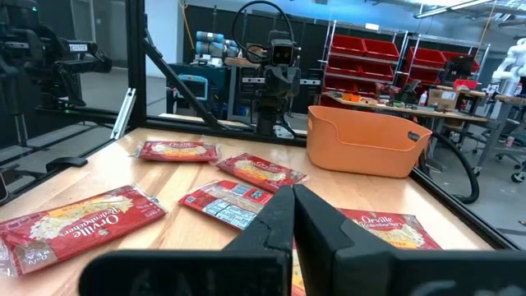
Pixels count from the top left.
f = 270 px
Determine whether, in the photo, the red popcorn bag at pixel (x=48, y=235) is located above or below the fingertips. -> Below
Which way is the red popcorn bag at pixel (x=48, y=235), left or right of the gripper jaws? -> Left
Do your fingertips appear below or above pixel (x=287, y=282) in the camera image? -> Above
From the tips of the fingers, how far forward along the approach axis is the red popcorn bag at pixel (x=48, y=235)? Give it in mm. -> 145 mm
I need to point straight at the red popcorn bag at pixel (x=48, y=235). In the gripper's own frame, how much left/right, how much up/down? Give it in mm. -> Left by 252 mm and down by 138 mm
